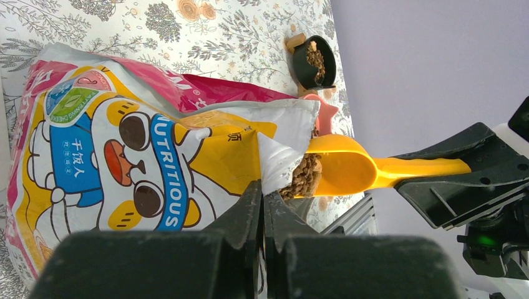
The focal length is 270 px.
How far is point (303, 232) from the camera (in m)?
0.08
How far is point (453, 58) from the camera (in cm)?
65.7
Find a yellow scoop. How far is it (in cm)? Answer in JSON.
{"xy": [355, 172], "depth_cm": 23.6}
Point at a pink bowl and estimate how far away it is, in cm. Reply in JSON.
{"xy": [327, 109], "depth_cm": 64.1}
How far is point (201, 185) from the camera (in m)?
0.17
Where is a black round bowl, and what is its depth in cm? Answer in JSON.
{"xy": [305, 71], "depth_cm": 62.2}
